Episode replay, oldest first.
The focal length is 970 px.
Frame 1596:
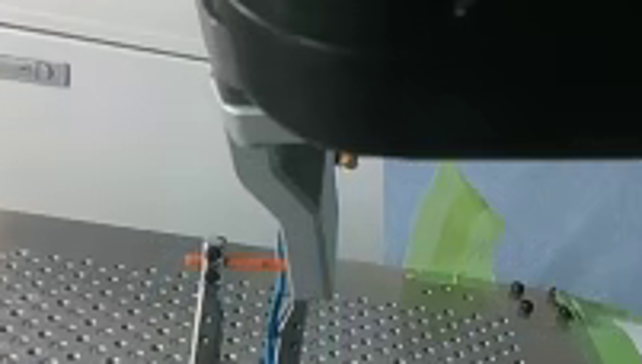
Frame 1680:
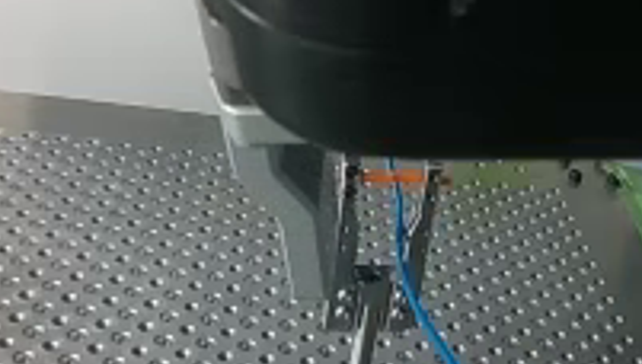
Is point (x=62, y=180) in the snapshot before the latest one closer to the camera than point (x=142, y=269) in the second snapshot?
Nope
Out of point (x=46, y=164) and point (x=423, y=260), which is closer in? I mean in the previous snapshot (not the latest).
Point (x=423, y=260)
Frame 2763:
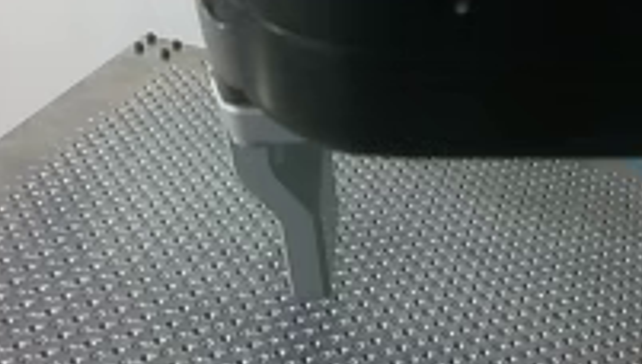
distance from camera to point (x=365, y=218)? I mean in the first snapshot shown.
1121 millimetres
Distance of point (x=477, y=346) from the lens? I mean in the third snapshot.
711 millimetres
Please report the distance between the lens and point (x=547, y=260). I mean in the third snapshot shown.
823 millimetres
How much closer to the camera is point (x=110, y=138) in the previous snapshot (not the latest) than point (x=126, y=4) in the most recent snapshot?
981 millimetres
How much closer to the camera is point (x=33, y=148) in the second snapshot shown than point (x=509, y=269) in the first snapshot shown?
241 millimetres
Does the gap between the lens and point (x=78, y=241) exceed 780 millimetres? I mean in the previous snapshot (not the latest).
Nope
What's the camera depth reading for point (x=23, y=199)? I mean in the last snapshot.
822 millimetres
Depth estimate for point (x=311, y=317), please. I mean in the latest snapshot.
721 millimetres
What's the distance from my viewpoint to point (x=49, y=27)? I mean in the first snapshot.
1115 millimetres
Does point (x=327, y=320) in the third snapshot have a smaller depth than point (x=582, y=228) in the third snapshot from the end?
Yep
